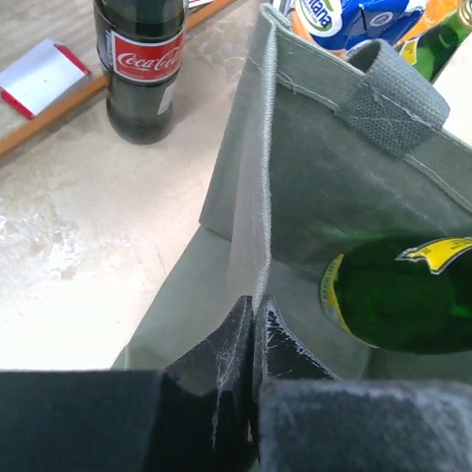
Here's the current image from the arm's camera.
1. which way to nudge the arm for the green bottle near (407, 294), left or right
right
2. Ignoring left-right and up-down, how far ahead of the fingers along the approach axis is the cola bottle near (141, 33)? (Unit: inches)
about 7.3 inches
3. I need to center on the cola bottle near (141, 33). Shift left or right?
left
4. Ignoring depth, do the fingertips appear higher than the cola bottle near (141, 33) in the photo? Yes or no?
no
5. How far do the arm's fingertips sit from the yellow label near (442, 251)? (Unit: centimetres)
about 9.4 centimetres
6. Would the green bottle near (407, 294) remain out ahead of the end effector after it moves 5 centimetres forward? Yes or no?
no
